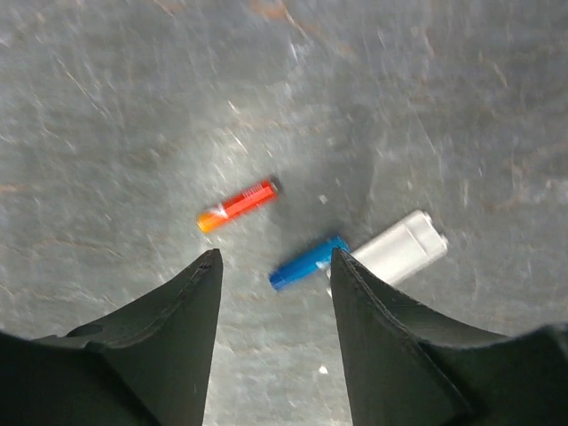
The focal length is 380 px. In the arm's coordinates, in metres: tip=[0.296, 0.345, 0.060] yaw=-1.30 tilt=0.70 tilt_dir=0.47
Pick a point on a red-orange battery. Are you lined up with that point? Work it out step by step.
Red-orange battery: pixel (260, 193)
Going straight down, the gripper lands at: (290, 229)
Error right in the image ~ -0.012 m
Error up in the image ~ 0.019 m
Image right, in the arm's axes = (cos(yaw), sin(yaw)) = (cos(-1.30), sin(-1.30)) = (0.267, -0.964)
Image up, in the arm's axes = (-sin(yaw), cos(yaw)) = (0.964, 0.267)
Move = error right * image right + error up * image up = -0.012 * (0.267, -0.964) + 0.019 * (0.964, 0.267) = (0.015, 0.017) m
Goal = tip + move = (0.296, 0.345) + (0.015, 0.017) = (0.311, 0.362) m
Length of the move = sqrt(0.015**2 + 0.017**2) = 0.023 m
Lined up (within 0.02 m)? 0.023 >= 0.02, so no
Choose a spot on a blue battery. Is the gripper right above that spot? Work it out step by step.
Blue battery: pixel (312, 261)
Going straight down, the gripper lands at: (290, 229)
Error right in the image ~ 0.013 m
Error up in the image ~ -0.014 m
Image right, in the arm's axes = (cos(yaw), sin(yaw)) = (cos(-1.30), sin(-1.30)) = (0.267, -0.964)
Image up, in the arm's axes = (-sin(yaw), cos(yaw)) = (0.964, 0.267)
Move = error right * image right + error up * image up = 0.013 * (0.267, -0.964) + (-0.014) * (0.964, 0.267) = (-0.010, -0.016) m
Goal = tip + move = (0.296, 0.345) + (-0.010, -0.016) = (0.286, 0.329) m
Length of the move = sqrt((-0.010)**2 + (-0.016)**2) = 0.019 m
Lined up (within 0.02 m)? 0.019 < 0.02, so yes
